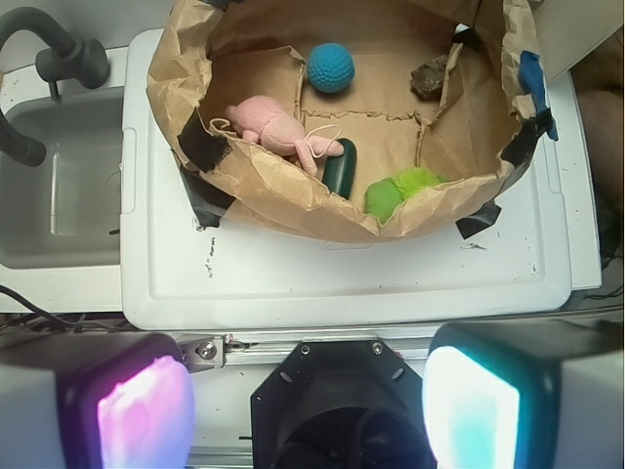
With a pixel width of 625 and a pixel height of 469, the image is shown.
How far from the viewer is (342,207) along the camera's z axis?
0.161 m

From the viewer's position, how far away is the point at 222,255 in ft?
0.941

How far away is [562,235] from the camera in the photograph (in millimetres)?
275

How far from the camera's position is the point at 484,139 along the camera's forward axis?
28.4cm

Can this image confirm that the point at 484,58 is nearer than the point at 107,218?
Yes

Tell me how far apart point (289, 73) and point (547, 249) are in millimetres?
282

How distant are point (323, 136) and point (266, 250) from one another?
0.378ft

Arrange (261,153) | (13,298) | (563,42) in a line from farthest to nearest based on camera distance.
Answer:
(13,298) → (563,42) → (261,153)

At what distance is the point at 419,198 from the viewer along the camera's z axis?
0.548 ft

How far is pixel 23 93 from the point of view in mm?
336

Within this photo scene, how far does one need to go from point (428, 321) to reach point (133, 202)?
0.947ft

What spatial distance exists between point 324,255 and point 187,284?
12.5 cm

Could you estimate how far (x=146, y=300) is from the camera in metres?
0.286

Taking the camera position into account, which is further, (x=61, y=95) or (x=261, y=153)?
(x=61, y=95)

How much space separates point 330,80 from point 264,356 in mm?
242

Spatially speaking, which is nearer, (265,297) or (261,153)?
(261,153)

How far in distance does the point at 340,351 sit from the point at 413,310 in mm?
73

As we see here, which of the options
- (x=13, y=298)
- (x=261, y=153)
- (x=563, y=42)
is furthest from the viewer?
(x=13, y=298)

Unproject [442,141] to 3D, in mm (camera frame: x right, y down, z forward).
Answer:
(133, -89, 288)

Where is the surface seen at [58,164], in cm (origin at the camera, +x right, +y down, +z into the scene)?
(-29.8, -9.3, 38.3)

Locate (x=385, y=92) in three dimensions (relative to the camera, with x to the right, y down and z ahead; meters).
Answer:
(0.082, -0.137, 0.295)

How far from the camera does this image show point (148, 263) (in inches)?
11.39

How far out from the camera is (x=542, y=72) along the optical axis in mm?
191
